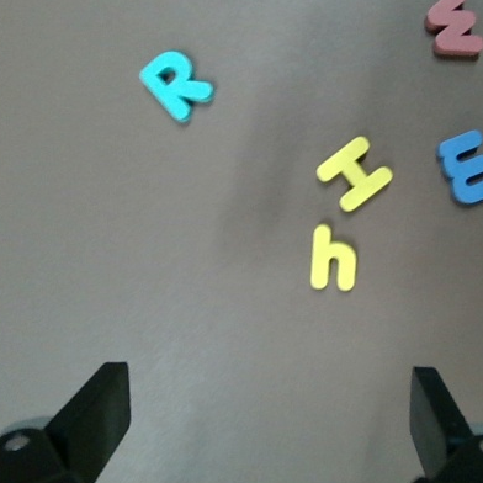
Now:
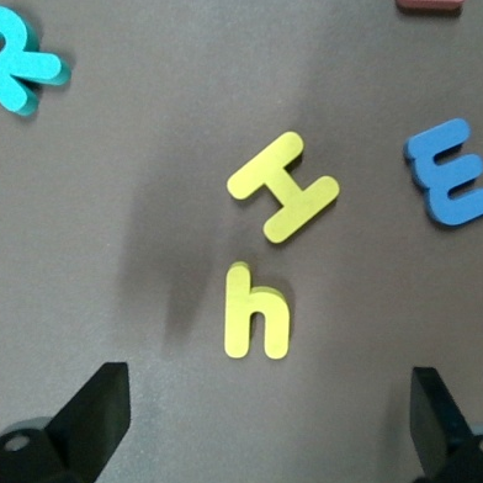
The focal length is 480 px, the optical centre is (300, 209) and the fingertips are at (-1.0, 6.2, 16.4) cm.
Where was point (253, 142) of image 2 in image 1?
[334, 143]
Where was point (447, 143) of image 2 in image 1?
[466, 147]
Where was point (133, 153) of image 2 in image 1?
[253, 148]
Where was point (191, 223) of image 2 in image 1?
[290, 197]
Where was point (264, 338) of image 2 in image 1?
[337, 276]
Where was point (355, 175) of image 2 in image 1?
[402, 167]
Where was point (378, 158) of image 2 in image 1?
[419, 155]
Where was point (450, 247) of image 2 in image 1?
[466, 219]
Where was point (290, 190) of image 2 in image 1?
[358, 176]
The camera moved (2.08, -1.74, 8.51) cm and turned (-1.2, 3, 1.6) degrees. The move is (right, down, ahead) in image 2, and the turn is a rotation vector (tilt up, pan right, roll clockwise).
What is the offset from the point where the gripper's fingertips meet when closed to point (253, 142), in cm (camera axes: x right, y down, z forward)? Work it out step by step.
Same point in image 1: (334, 143)
Lens distortion: small
With the camera's turn undone = (334, 143) rotated by (1.2, -3, -1.6) degrees = (307, 132)
Disparity in x = 307 - 253 = 54 px
Pixels from centre = 307 - 300 = 7 px
Depth = (focal length · move right - pixels from centre · move ahead) / disparity = (480 · 2.08 - 7 · 8.51) / 54 = (998.4 - 59.57) / 54 = 938.83 / 54 = 17.4 cm
Right of the camera = (x - centre x) · depth / focal length = (253 - 300) · 17.4 / 480 = -1.7 cm
Down from the camera = (y - centre y) · depth / focal length = (142 - 209) · 17.4 / 480 = -2.4 cm
From the fingertips = (right, down, depth) - fingertips = (-1.7, -2.4, 17.4) - (-1.0, 6.2, 16.4) = (-0.7, -8.6, 1.0) cm
Between the fingers? no
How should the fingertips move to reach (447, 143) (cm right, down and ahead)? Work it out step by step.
Same point in image 1: (466, 147)
Lens distortion: small
With the camera's turn undone = (466, 147) rotated by (1.2, -3, -1.6) degrees = (437, 134)
Disparity in x = 437 - 447 = -10 px
Pixels from centre = 437 - 300 = 137 px
Depth = (focal length · move right - pixels from centre · move ahead) / disparity = (480 · 2.08 - 137 · 8.51) / (-10) = (998.4 - 1165.87) / (-10) = -167.47 / (-10) = 16.7 cm
Right of the camera = (x - centre x) · depth / focal length = (447 - 300) · 16.7 / 480 = 5.1 cm
Down from the camera = (y - centre y) · depth / focal length = (143 - 209) · 16.7 / 480 = -2.3 cm
From the fingertips = (right, down, depth) - fingertips = (5.1, -2.3, 16.7) - (-1.0, 6.2, 16.4) = (6.1, -8.5, 0.3) cm
Between the fingers? no
